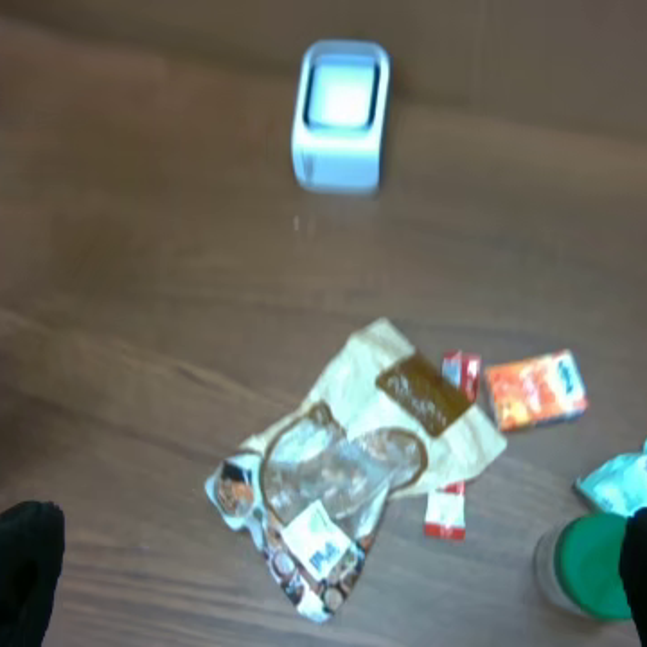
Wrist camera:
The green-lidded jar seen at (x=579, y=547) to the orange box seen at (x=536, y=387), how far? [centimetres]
14.2

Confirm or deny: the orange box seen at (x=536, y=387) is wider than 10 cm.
No

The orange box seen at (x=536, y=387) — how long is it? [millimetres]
75

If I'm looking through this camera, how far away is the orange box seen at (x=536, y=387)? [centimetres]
48.8

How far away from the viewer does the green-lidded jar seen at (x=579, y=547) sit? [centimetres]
38.1

